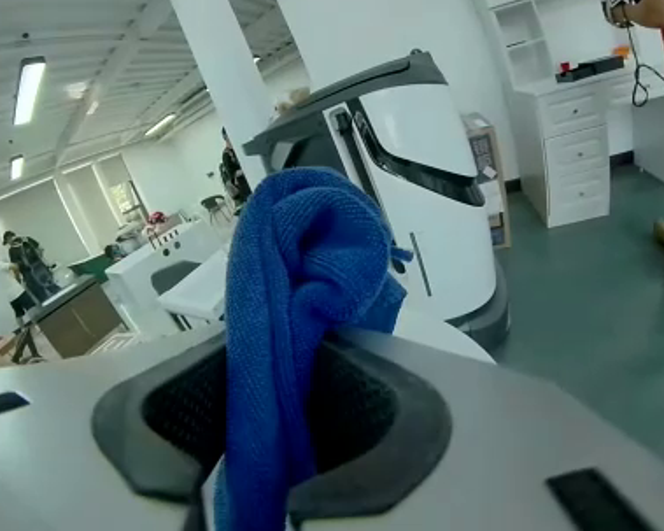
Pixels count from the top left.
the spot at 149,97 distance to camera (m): 3.0
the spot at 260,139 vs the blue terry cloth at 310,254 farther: spot at 260,139
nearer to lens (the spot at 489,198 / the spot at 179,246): spot at 489,198
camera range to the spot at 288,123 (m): 0.7
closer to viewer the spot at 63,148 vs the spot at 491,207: spot at 491,207
